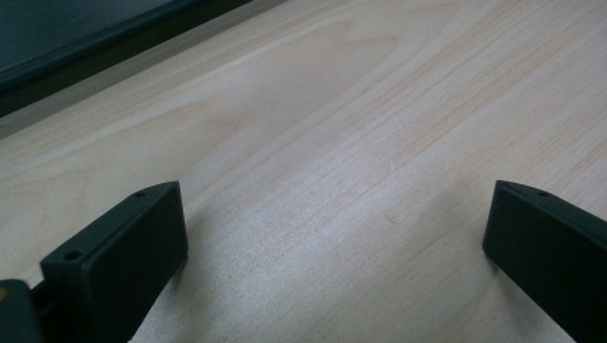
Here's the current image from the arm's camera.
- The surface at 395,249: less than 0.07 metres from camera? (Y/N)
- N
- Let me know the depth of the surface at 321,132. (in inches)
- 6.1 inches, roughly.
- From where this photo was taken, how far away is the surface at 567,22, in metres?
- Roughly 0.190 metres.
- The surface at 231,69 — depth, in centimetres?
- About 17.5 centimetres from the camera.
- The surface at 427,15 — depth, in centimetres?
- Somewhere near 19.3 centimetres.
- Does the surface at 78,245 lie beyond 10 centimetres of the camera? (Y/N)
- N
